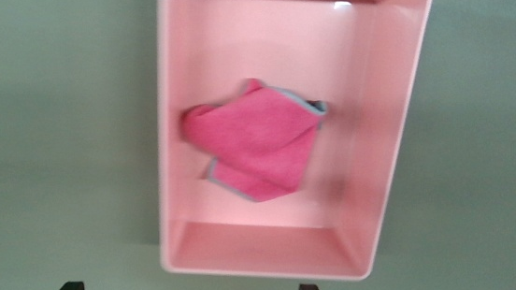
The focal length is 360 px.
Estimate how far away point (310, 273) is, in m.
0.422
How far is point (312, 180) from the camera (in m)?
0.489
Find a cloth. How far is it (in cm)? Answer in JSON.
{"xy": [256, 141], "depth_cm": 45.1}
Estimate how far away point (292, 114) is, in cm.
43.9
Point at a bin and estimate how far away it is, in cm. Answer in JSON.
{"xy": [390, 131], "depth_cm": 37.6}
